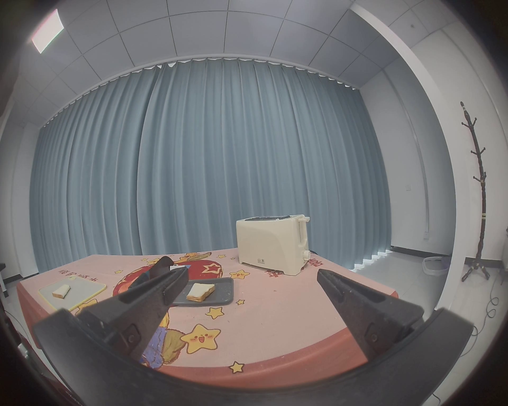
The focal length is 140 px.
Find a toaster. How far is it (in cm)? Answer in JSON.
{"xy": [274, 243], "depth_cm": 38.1}
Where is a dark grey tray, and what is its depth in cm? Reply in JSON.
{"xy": [223, 294], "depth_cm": 28.6}
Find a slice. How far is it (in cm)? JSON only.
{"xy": [200, 291], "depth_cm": 27.5}
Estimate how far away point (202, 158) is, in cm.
114.7
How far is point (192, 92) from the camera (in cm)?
115.7
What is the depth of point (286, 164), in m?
1.308
